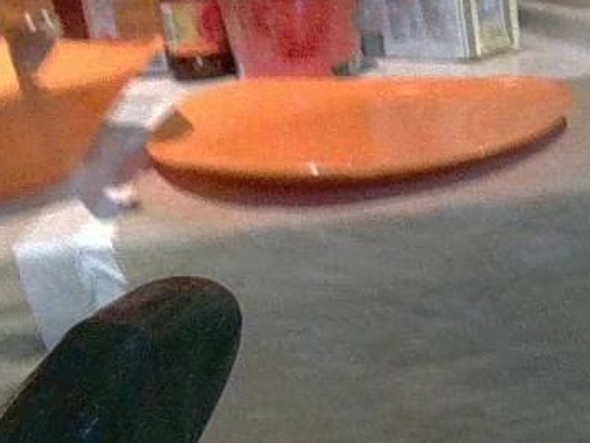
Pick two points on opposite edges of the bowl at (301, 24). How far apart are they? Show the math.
True span ≈ 10.3 cm
Edge pixels: (226, 29), (353, 21)
Span in pixels = √((353 - 226)² + (29 - 21)²) = 127 px
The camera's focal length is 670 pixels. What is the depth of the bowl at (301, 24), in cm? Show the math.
Distance from the camera = focal length · true span / span in pixels = 670 · 10.3 / 127 = 54.3 cm
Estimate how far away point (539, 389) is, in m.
0.330
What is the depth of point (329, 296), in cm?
28.6
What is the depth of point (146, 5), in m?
0.610
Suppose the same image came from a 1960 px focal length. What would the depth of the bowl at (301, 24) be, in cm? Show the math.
Distance from the camera = focal length · true span / span in pixels = 1960 · 10.3 / 127 = 159.0 cm
